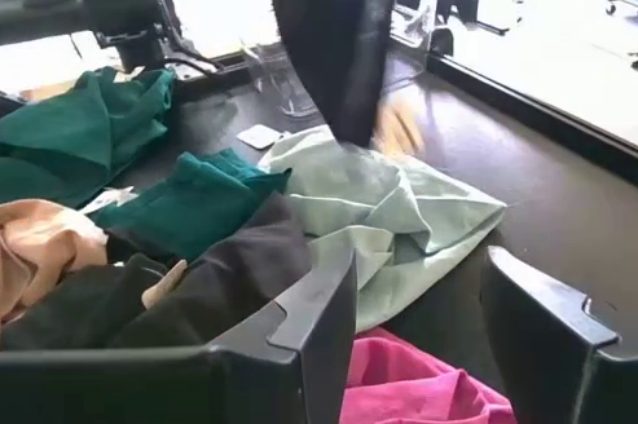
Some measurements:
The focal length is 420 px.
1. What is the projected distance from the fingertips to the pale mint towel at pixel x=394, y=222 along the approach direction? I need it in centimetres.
20.0 cm
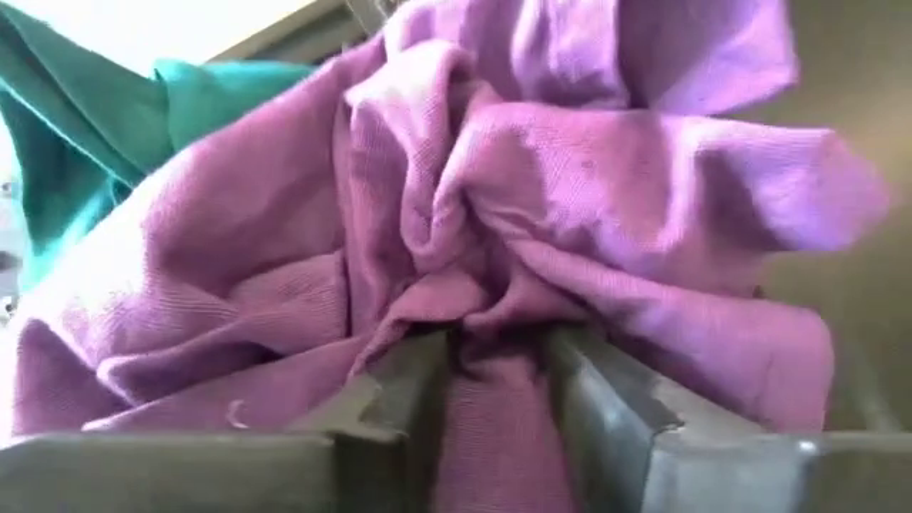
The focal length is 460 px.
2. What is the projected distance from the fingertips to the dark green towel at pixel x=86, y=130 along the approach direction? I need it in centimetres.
2.3 cm
